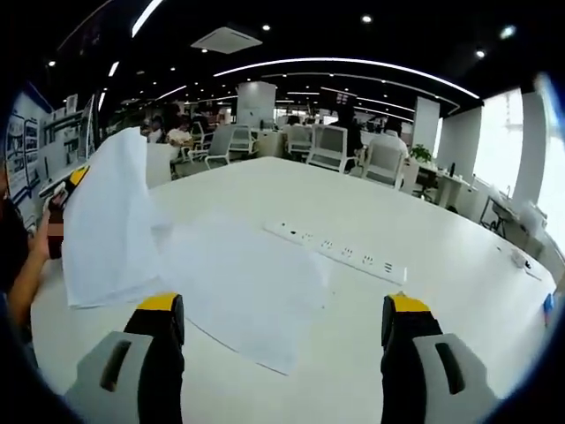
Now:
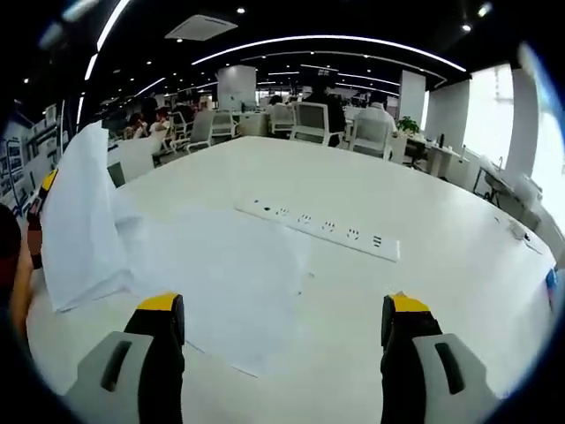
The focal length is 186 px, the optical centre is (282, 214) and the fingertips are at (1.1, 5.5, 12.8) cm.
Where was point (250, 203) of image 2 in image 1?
[277, 225]
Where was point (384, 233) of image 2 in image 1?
[395, 261]
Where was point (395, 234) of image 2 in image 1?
[404, 261]
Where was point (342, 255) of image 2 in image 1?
[357, 278]
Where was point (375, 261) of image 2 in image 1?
[385, 285]
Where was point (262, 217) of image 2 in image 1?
[287, 239]
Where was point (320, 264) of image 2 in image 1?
[339, 285]
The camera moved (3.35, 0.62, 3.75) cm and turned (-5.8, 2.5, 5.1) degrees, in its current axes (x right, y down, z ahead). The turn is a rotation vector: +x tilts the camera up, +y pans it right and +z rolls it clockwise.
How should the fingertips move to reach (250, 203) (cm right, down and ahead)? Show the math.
Same point in image 1: (277, 225)
Lens distortion: small
With the camera's turn undone = (277, 225) rotated by (5.8, -2.5, -5.1) degrees = (269, 207)
Shift in x = 269 − 250 = 19 px
Pixels from centre = 269 − 282 = -13 px
Depth = (focal length × move right − pixels from centre × move ahead) ÷ shift = (186 × 3.35 − (-13) × 3.75) ÷ 19 = (623.1 − (-48.75)) ÷ 19 = 671.85 ÷ 19 = 35.4 cm
Right of the camera ≈ -6.3 cm
Down from the camera ≈ -2.1 cm
Offset = (right, down, depth) − fingertips = (-6.3, -2.1, 35.4) − (1.1, 5.5, 12.8) = (-7.4, -7.6, 22.6) cm
Is that point where the fingertips would close? no
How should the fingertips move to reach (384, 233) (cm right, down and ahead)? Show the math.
Same point in image 1: (395, 261)
Lens distortion: too large to triangulate
Depth by eye ≈ 28.6 cm
Right of the camera ≈ 17.5 cm
Down from the camera ≈ 3.3 cm
Offset = (right, down, depth) − fingertips = (17.5, 3.3, 28.6) − (1.1, 5.5, 12.8) = (16.4, -2.2, 15.8) cm
Is that point where the fingertips would close? no
